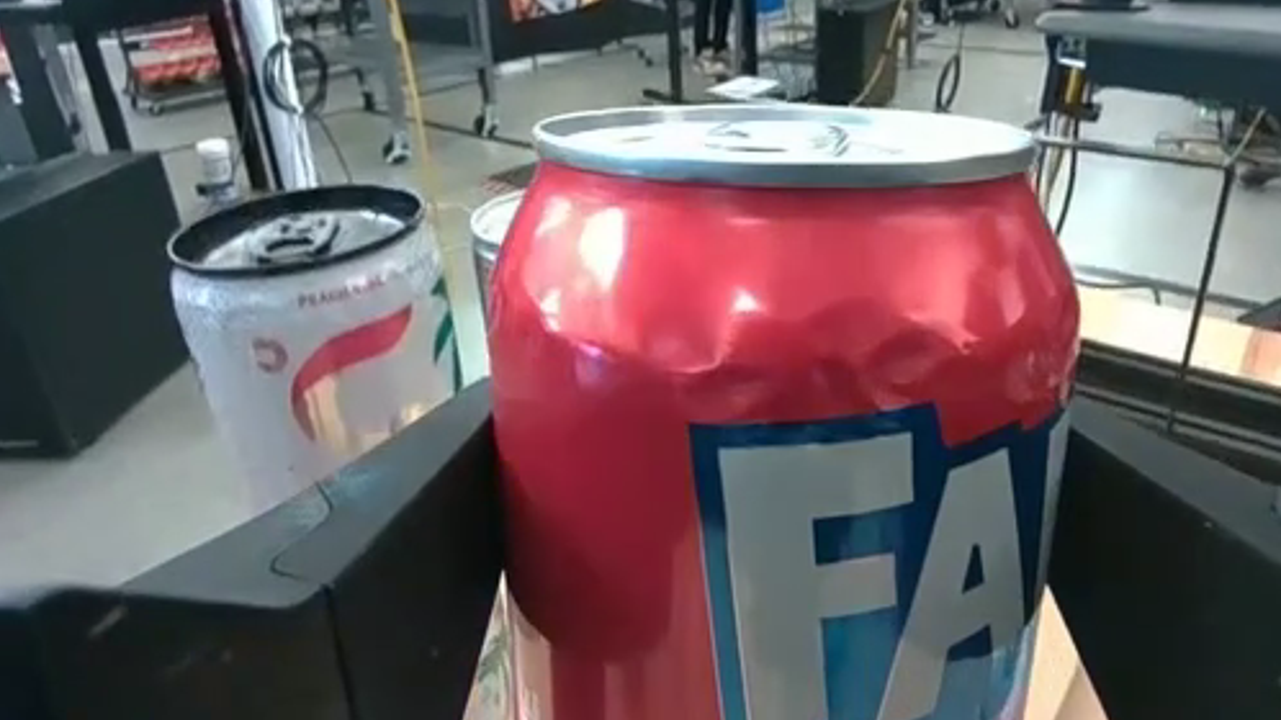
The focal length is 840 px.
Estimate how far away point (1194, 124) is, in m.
3.398
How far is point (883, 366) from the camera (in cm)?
6.6
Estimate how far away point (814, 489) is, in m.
0.068
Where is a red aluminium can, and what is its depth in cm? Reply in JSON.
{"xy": [783, 312], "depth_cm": 6.6}
